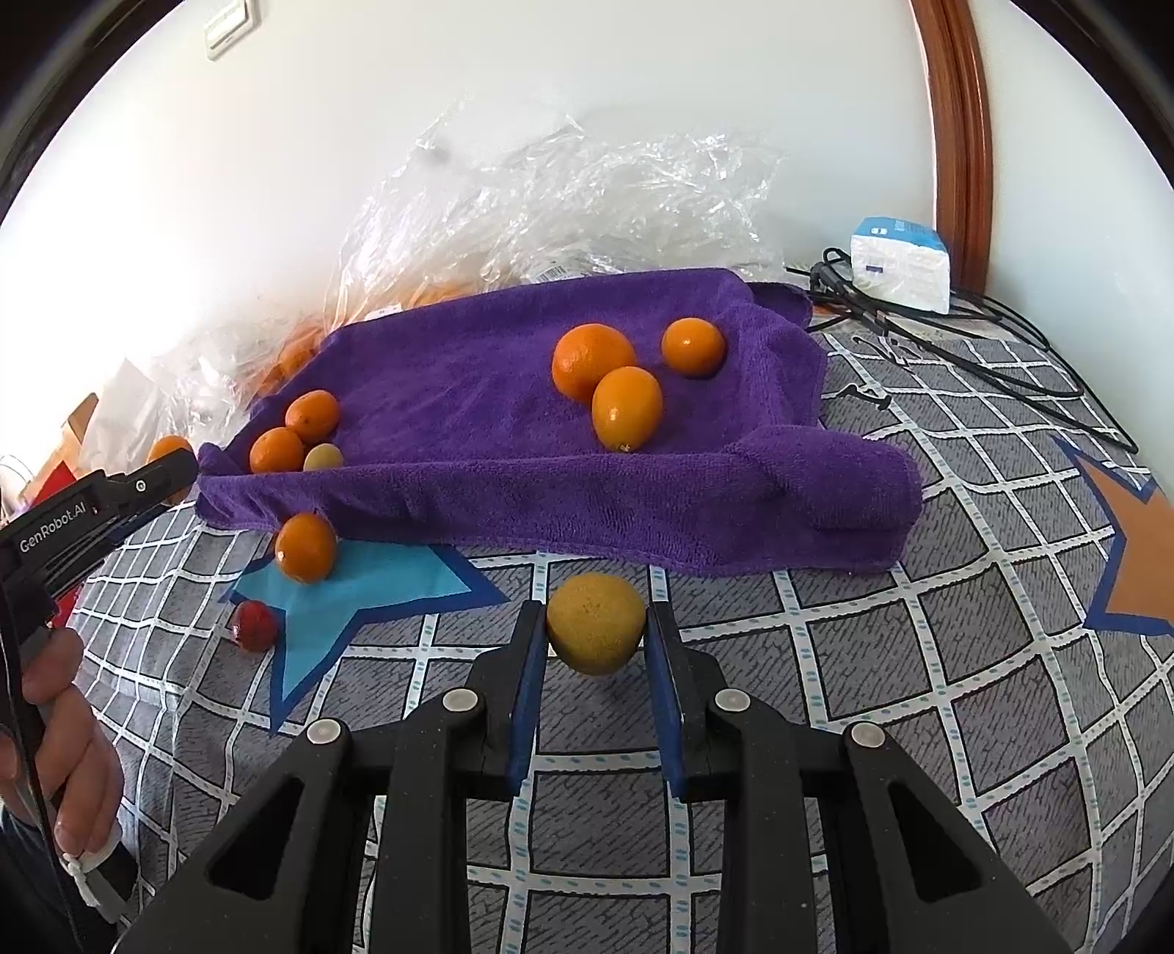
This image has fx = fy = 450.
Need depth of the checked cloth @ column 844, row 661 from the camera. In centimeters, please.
11.7
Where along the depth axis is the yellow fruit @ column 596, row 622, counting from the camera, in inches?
4.2
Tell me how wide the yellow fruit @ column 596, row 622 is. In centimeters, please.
2.4
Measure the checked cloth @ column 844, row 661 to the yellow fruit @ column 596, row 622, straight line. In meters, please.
0.079
